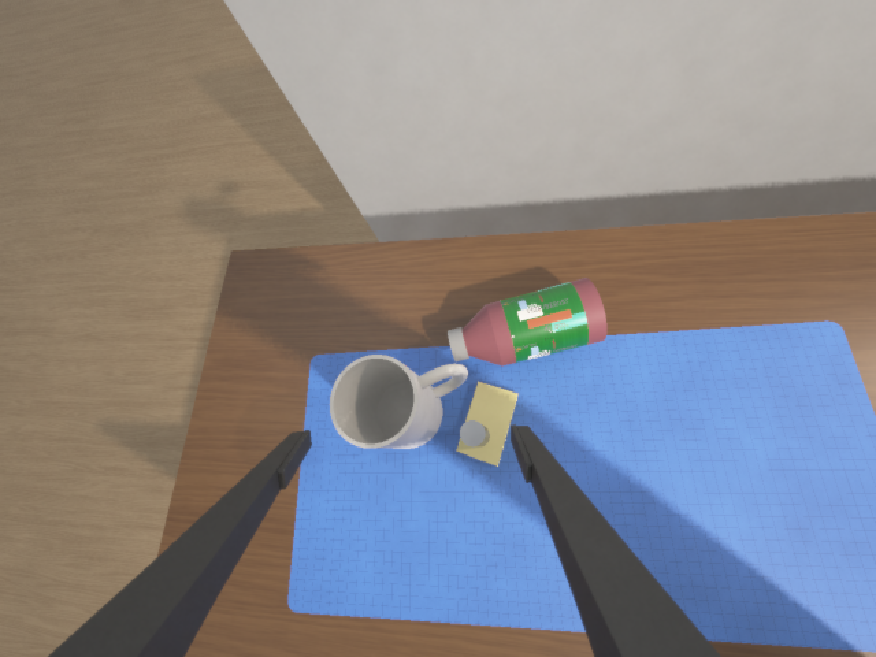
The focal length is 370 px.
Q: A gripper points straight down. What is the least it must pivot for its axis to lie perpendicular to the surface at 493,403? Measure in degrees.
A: 0 degrees
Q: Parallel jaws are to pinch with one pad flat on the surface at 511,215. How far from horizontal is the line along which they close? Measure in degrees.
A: 0 degrees
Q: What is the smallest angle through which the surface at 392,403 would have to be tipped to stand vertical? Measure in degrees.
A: 90 degrees
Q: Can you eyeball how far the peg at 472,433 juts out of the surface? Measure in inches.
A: 2.3 inches
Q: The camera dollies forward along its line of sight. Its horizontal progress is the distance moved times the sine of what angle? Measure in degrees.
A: 21 degrees
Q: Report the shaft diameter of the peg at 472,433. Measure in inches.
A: 0.8 inches
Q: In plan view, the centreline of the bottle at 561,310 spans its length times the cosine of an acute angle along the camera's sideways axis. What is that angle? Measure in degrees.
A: 12 degrees
